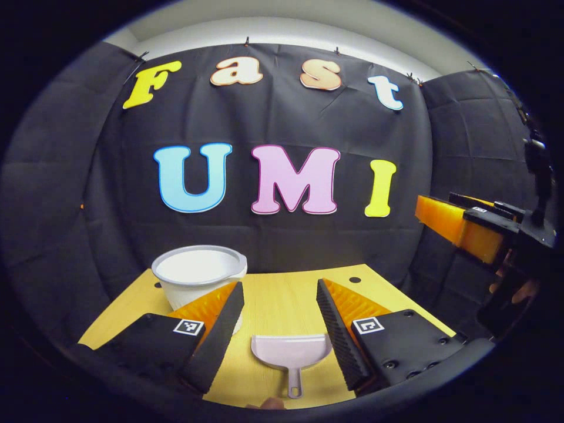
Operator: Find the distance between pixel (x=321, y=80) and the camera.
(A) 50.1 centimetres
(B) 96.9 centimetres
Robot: A
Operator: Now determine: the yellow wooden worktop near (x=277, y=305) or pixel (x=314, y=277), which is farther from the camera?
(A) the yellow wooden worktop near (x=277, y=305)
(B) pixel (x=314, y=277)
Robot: B
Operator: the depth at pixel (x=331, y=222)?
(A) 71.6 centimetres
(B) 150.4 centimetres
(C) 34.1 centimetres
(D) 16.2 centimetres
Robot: A
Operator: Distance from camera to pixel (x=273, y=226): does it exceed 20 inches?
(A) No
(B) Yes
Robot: B
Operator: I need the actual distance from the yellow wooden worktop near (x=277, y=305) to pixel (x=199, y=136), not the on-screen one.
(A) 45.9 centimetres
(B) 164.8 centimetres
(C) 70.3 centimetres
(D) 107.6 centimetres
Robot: C
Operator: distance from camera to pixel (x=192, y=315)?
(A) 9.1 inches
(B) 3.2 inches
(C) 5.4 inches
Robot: B
